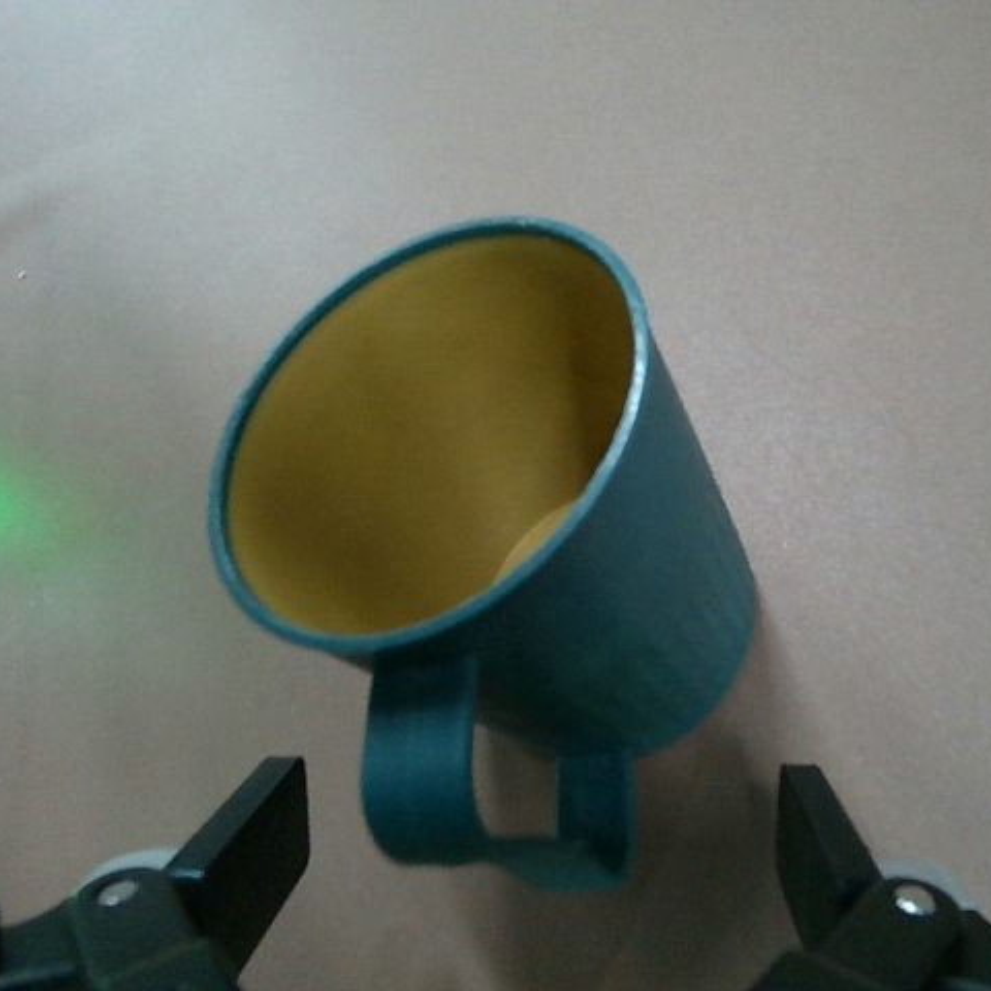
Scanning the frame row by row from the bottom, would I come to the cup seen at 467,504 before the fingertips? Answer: no
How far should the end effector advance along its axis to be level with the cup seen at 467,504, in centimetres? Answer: 3.8
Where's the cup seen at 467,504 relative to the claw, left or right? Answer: left
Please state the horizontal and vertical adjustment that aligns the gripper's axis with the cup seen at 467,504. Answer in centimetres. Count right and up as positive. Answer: [-2.1, 5.9]
